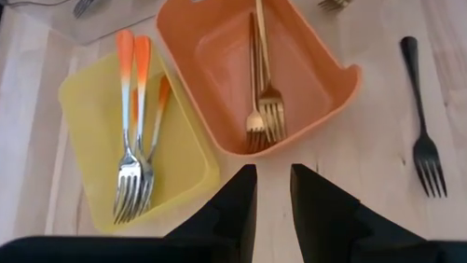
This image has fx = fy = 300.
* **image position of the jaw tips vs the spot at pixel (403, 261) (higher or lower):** higher
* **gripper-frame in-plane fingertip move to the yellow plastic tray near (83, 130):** 0.20 meters to the left, 0.07 meters down
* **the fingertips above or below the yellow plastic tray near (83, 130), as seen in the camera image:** below
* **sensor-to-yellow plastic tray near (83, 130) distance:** 0.35 meters
